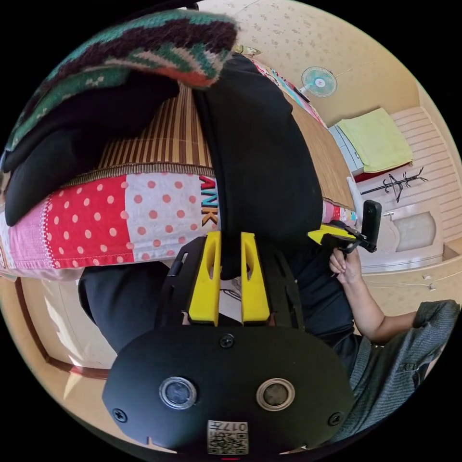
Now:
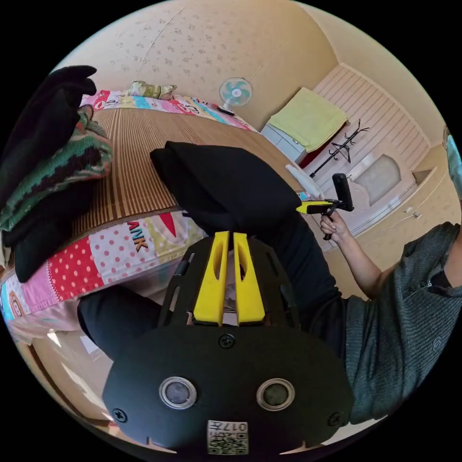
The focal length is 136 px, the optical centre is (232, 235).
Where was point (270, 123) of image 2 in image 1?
[338, 126]
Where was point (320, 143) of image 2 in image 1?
[379, 168]
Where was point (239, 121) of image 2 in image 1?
[313, 110]
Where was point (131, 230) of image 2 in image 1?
[203, 190]
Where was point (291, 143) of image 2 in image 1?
[352, 154]
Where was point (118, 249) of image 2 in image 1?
[175, 213]
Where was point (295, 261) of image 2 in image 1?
[335, 284]
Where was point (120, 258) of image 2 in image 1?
[173, 228]
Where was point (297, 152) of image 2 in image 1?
[354, 166]
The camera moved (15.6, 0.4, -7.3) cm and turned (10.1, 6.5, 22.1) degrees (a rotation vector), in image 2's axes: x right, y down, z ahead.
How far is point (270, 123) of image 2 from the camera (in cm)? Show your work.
Match in image 1: (338, 126)
Lens distortion: too large to triangulate
Depth ≈ 229.9 cm
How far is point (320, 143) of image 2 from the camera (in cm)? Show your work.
Match in image 1: (379, 168)
Lens distortion: too large to triangulate
Depth ≈ 189.5 cm
